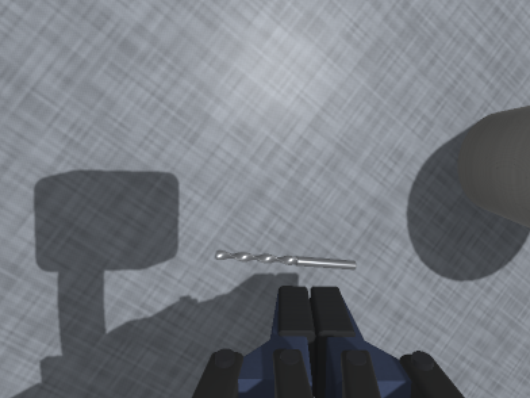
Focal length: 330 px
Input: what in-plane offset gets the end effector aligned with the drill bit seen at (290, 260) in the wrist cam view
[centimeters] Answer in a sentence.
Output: Translate 0.6 cm to the left and 1.1 cm up.
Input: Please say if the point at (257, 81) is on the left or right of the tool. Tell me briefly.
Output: Left, I think.
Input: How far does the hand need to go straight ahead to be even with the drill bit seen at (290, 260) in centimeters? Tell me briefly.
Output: 2.5 cm or so.
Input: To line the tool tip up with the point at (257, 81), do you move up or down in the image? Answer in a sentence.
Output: Head up to aim at the point at (257, 81).
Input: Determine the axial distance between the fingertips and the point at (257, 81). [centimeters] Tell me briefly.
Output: Something like 2.7 cm.
